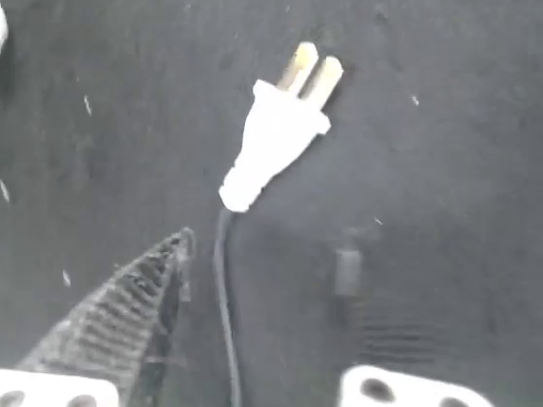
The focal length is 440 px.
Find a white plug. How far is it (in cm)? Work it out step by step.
Pixel: (286, 118)
Opposite edges: (234, 162), (338, 61)
Span in the image = √((338 - 234)² + (162 - 61)²) = 145 px
Real span ≈ 4.5 cm
Depth = focal length · real span / span in the image = 440 · 4.5 / 145 = 13.7 cm
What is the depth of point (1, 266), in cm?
15.5
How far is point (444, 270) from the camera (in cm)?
14.8
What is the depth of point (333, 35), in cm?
13.6
